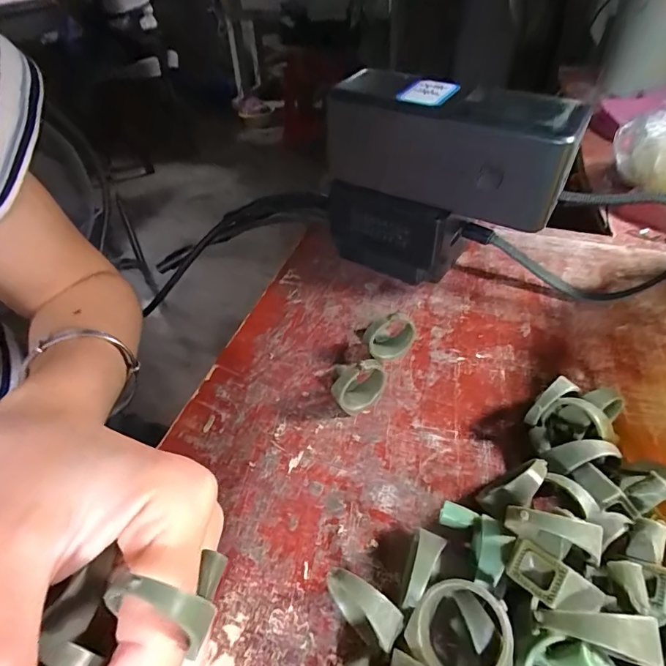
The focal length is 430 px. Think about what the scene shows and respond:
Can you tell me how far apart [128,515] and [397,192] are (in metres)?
0.198

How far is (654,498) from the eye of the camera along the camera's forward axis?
14.5 cm

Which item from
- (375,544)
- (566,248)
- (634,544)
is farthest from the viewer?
(566,248)

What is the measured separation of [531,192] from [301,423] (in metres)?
0.154

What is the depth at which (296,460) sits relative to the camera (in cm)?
18.8

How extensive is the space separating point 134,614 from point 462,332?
7.64 inches

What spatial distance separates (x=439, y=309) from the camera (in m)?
0.255

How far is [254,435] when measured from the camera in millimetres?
198

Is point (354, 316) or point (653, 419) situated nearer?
point (653, 419)

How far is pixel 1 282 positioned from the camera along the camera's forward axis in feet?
0.795

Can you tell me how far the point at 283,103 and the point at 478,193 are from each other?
272.5 cm

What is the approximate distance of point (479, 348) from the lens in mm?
232

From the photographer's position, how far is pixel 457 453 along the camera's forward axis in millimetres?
189

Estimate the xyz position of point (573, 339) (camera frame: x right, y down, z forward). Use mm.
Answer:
(129, 4, 232)

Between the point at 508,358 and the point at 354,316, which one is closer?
the point at 508,358

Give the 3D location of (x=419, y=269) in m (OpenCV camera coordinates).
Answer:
(0.053, -0.039, 0.264)

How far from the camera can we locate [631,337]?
0.233 metres

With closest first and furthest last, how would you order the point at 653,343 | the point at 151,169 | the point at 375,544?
the point at 375,544 → the point at 653,343 → the point at 151,169

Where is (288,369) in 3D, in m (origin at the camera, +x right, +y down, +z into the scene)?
(-0.023, 0.019, 0.224)

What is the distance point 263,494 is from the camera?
0.178m

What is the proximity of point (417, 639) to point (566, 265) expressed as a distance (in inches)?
9.49

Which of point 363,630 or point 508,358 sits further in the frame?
point 508,358

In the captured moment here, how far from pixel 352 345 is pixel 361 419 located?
4.8 centimetres
